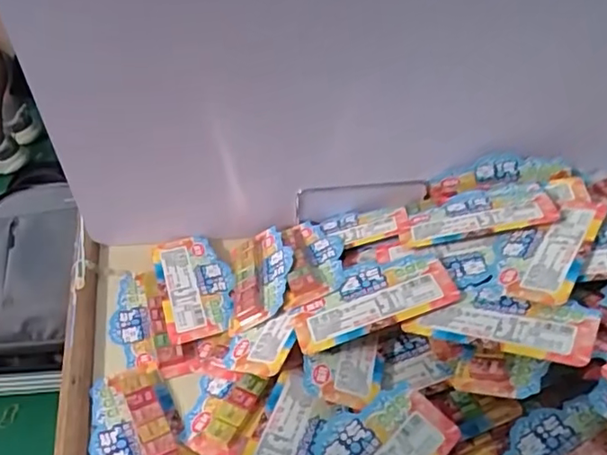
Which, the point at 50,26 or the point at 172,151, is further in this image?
the point at 172,151

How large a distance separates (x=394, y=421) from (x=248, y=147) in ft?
0.932

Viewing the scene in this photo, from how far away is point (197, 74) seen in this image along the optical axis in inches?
16.53

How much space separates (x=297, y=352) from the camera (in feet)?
1.709

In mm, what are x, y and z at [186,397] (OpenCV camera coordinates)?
(-108, 157, 526)

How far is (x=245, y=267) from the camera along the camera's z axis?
24.25 inches

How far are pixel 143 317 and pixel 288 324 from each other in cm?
16.5

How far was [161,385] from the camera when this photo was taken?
531mm

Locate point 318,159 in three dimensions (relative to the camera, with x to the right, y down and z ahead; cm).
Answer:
(1.5, -6.9, 58.4)

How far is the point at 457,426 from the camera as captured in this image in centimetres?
46.9

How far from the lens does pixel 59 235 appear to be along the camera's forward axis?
1.339 metres

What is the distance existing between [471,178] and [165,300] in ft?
1.157

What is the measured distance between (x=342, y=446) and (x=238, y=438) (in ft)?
0.296

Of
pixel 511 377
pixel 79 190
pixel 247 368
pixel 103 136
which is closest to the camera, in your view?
pixel 511 377

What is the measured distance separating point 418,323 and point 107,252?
37.3 centimetres

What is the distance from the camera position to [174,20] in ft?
1.009

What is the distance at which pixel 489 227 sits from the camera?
1.808 feet

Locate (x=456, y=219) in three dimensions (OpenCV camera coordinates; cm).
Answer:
(15.1, -0.8, 57.5)

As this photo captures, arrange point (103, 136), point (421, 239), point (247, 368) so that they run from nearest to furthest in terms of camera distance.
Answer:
1. point (247, 368)
2. point (421, 239)
3. point (103, 136)

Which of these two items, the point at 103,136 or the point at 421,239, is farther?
the point at 103,136

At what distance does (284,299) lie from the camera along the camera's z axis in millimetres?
551

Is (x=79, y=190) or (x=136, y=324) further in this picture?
(x=79, y=190)

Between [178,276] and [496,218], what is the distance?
0.335 m
